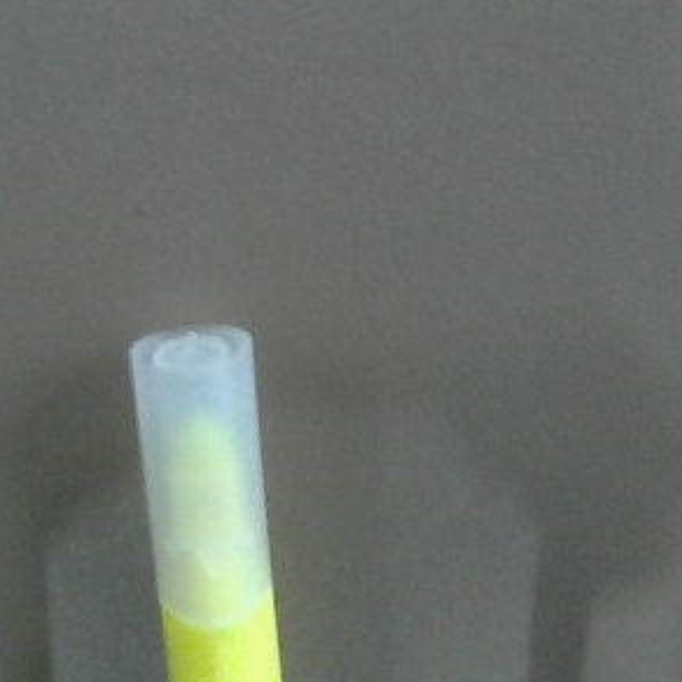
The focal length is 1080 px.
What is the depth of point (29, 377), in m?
0.148
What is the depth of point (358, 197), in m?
0.143
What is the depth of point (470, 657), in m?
0.160
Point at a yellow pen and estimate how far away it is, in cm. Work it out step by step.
Location: (211, 550)
Endpoints: (152, 546), (266, 536)
Span in pixels = sqrt((266 - 152)^2 + (546 - 536)^2) = 114 px
Real span ≈ 1.6 cm
Depth = focal length * real span / span in pixels = 1080 * 1.6 / 114 = 15.2 cm
